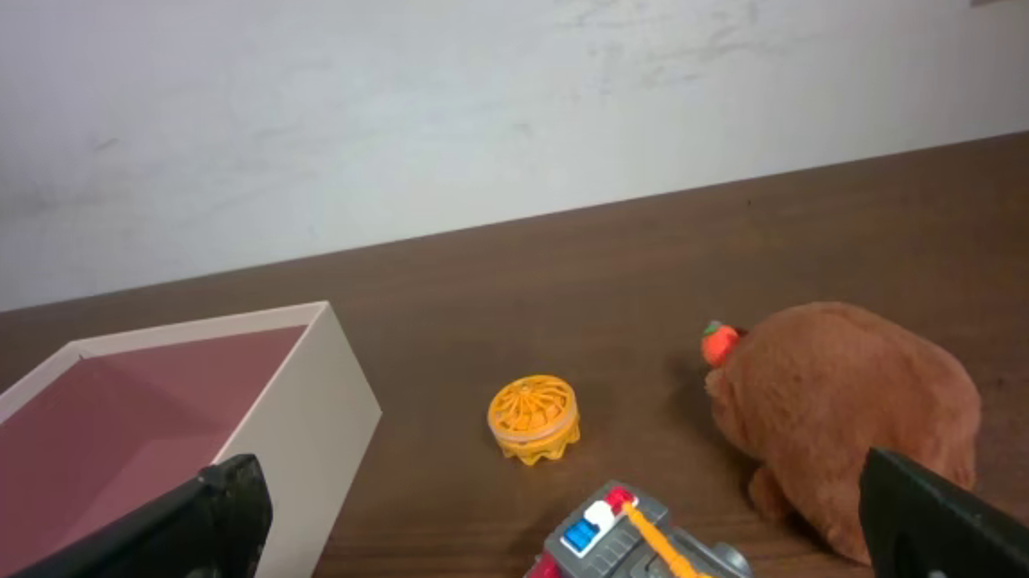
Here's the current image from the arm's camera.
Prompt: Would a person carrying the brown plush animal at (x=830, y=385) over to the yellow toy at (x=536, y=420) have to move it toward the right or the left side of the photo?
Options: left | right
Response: left

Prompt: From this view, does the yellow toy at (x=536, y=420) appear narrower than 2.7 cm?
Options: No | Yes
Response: No

